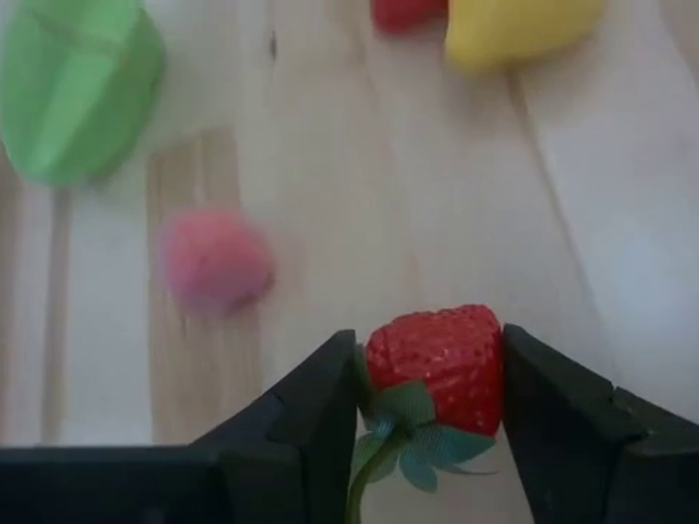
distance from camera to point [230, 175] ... 16.7 cm
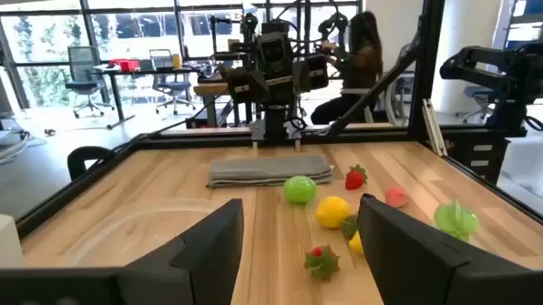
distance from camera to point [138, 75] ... 377.0 cm
